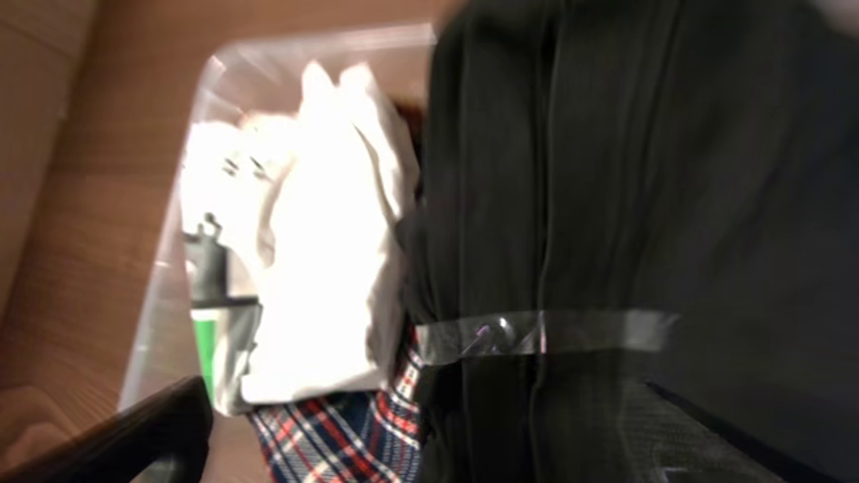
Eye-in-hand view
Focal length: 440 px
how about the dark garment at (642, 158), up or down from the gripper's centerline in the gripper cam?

Up.

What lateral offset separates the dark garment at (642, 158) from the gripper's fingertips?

69 mm right.

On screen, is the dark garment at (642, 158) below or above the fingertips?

Above.

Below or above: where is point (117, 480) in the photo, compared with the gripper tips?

Below.

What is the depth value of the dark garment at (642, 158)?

139 mm.

